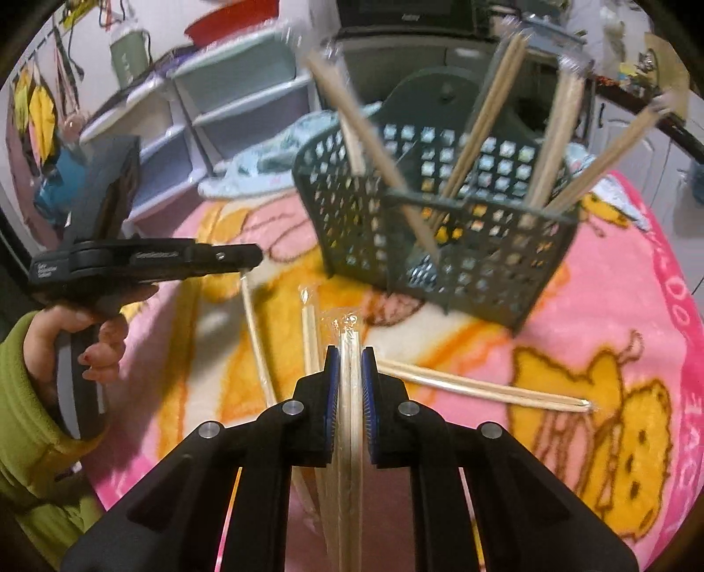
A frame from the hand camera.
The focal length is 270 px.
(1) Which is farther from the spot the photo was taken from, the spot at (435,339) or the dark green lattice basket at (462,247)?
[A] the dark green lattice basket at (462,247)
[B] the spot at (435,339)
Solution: B
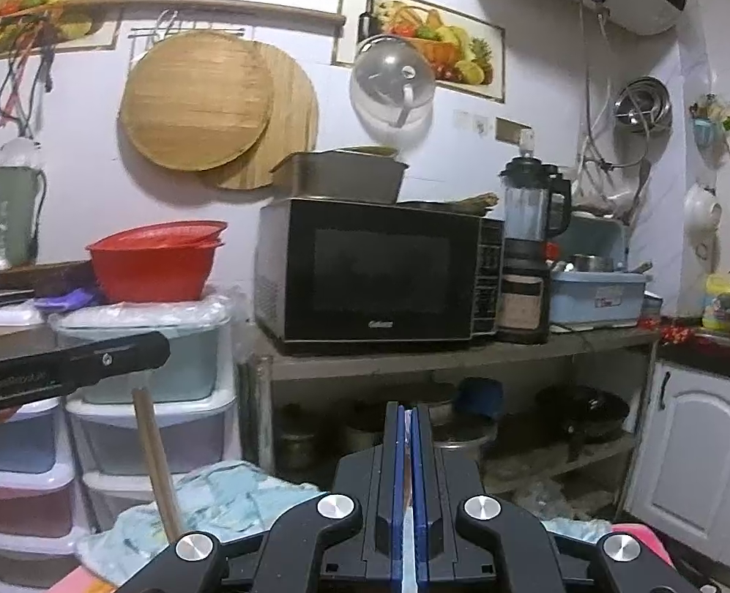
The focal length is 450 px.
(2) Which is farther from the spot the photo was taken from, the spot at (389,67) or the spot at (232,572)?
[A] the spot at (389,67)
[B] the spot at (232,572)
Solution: A
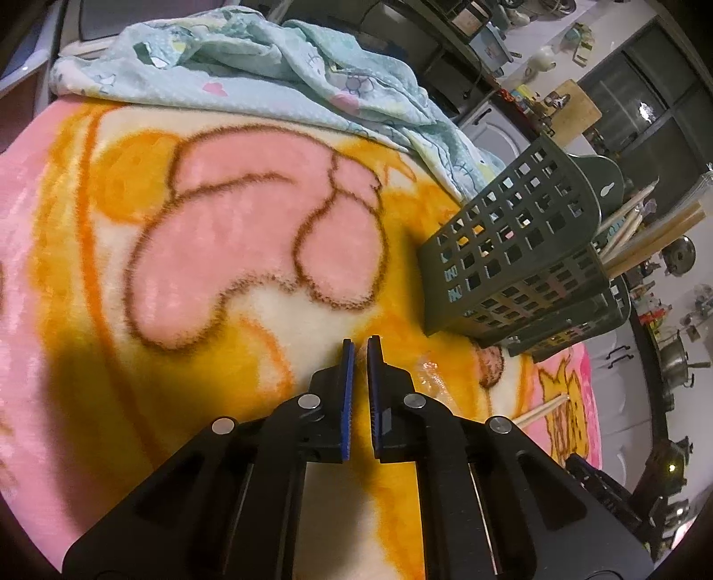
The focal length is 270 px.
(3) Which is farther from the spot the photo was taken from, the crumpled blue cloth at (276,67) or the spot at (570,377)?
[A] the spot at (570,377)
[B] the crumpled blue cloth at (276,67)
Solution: A
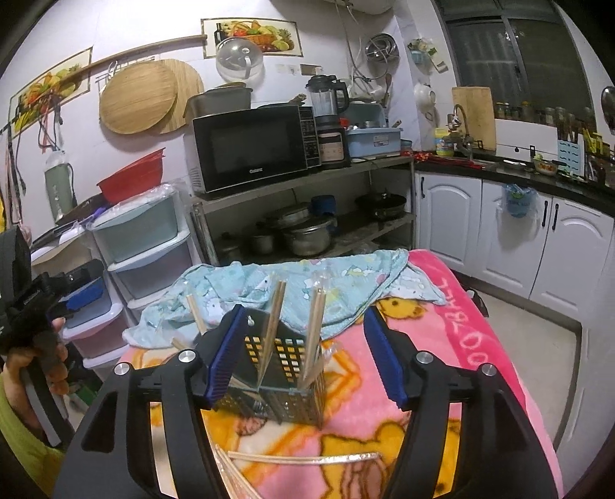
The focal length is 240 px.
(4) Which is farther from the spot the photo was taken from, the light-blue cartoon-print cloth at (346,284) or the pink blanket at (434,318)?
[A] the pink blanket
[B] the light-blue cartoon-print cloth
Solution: B
